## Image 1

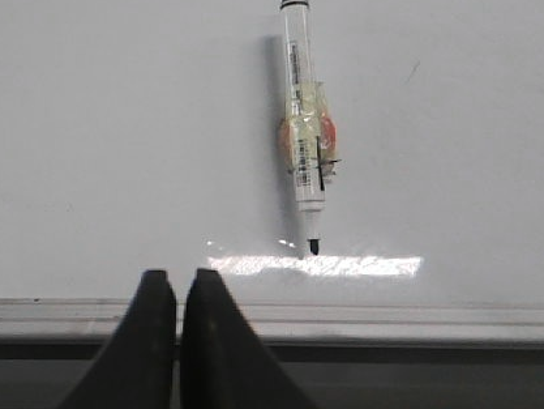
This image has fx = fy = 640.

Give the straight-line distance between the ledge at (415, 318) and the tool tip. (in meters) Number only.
0.254

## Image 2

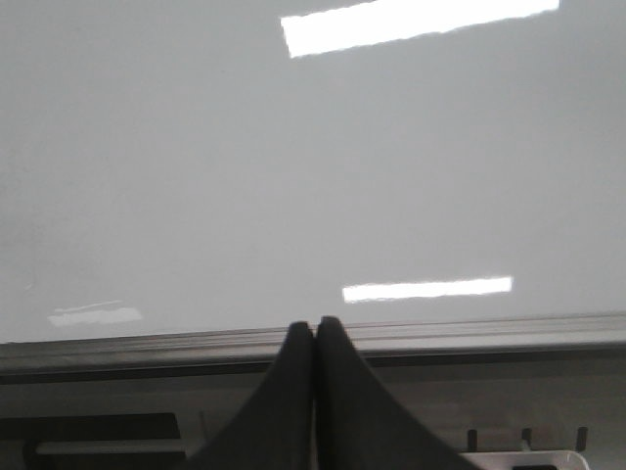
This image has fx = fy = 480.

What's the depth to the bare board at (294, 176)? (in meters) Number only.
0.332

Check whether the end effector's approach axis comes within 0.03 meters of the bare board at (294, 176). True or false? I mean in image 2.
True

